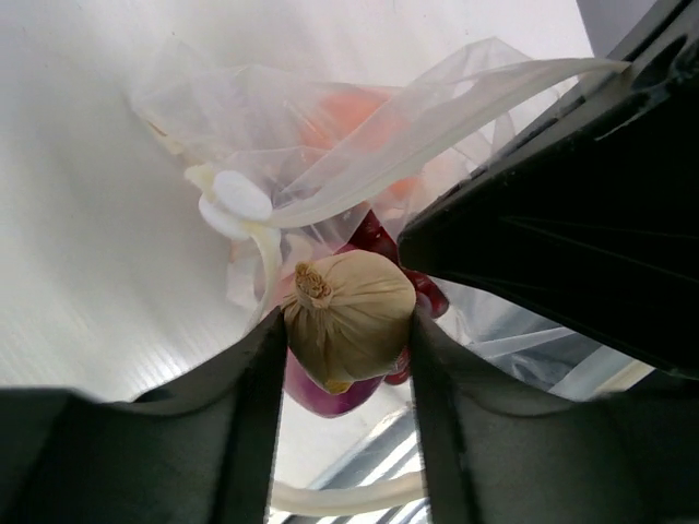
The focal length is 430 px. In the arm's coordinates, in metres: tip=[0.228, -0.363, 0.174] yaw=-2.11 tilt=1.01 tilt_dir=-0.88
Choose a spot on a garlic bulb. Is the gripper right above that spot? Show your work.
Garlic bulb: at (350, 311)
Going straight down, the gripper lands at: (344, 309)
Error right in the image: about -0.008 m
Error up in the image: about 0.001 m
Image right, in the arm's axes = (cos(yaw), sin(yaw)) = (cos(-2.11), sin(-2.11)) = (-0.513, -0.858)
Image up, in the arm's axes = (-sin(yaw), cos(yaw)) = (0.858, -0.513)
Move = error right * image right + error up * image up = -0.008 * (-0.513, -0.858) + 0.001 * (0.858, -0.513) = (0.005, 0.006) m
Target = tip + move = (0.228, -0.363) + (0.005, 0.006) = (0.233, -0.357) m
Distance to move = sqrt(0.005^2 + 0.006^2) = 0.008 m
Lined up (within 0.02 m)? 0.008 < 0.02, so yes
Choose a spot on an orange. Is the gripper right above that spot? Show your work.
Orange: at (355, 115)
Going straight down, the gripper lands at: (344, 309)
Error right in the image: about 0.091 m
Error up in the image: about 0.137 m
Image right, in the arm's axes = (cos(yaw), sin(yaw)) = (cos(-2.11), sin(-2.11)) = (-0.513, -0.858)
Image up, in the arm's axes = (-sin(yaw), cos(yaw)) = (0.858, -0.513)
Move = error right * image right + error up * image up = 0.091 * (-0.513, -0.858) + 0.137 * (0.858, -0.513) = (0.071, -0.148) m
Target = tip + move = (0.228, -0.363) + (0.071, -0.148) = (0.299, -0.511) m
Distance to move = sqrt(0.071^2 + (-0.148)^2) = 0.164 m
Lined up (within 0.02 m)? 0.164 >= 0.02, so no
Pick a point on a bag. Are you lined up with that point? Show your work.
Bag: at (273, 98)
Going straight down, the gripper lands at: (344, 309)
Error right in the image: about 0.026 m (as if seen from straight overhead; perspective puts the point's pixel left of the landing spot)
Error up in the image: about 0.138 m
Image right, in the arm's axes = (cos(yaw), sin(yaw)) = (cos(-2.11), sin(-2.11)) = (-0.513, -0.858)
Image up, in the arm's axes = (-sin(yaw), cos(yaw)) = (0.858, -0.513)
Move = error right * image right + error up * image up = 0.026 * (-0.513, -0.858) + 0.138 * (0.858, -0.513) = (0.105, -0.093) m
Target = tip + move = (0.228, -0.363) + (0.105, -0.093) = (0.333, -0.456) m
Distance to move = sqrt(0.105^2 + (-0.093)^2) = 0.140 m
Lined up (within 0.02 m)? 0.140 >= 0.02, so no
